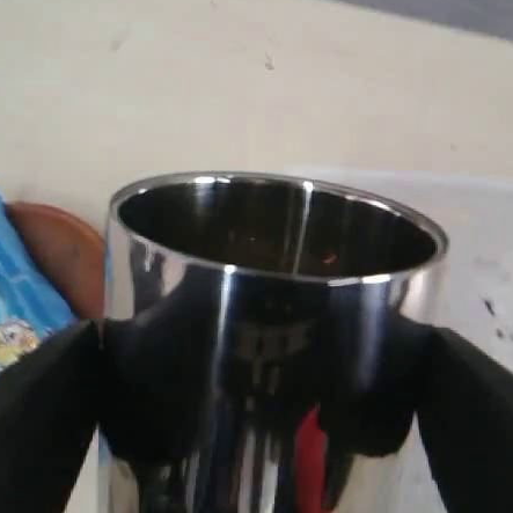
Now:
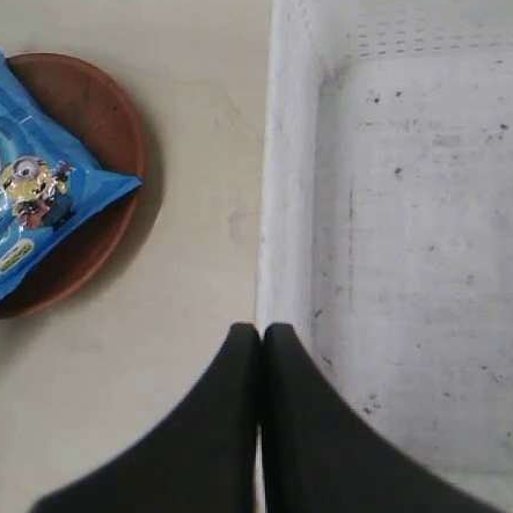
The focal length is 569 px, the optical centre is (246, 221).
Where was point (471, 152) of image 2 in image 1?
hidden
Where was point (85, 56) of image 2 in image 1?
[78, 206]
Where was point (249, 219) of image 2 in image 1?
hidden
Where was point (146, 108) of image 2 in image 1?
hidden
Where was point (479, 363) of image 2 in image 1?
out of view
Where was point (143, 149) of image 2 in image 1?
hidden
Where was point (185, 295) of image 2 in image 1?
hidden
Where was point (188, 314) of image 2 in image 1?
hidden
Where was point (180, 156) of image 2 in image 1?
hidden
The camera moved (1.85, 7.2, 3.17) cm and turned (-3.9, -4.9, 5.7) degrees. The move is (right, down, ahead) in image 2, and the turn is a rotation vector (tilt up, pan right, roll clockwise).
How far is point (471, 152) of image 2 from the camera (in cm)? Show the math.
In image 1: hidden, so can't triangulate
Depth by eye ~ 27.8 cm
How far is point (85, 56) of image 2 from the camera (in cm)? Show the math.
In image 1: (78, 206)
Lens distortion: small
Corrected for the turn = (78, 206) rotated by (3.9, 4.9, -5.7) degrees = (127, 182)
Shift in y = 182 - 56 = 126 px
Pixels from centre = 182 - 221 = -39 px
Depth = (focal length * move down - pixels from centre * move ahead) / shift = (569 * 7.2 - (-39) * 3.17) / 126 = (4096.8 - (-123.63)) / 126 = 4220.43 / 126 = 33.5 cm
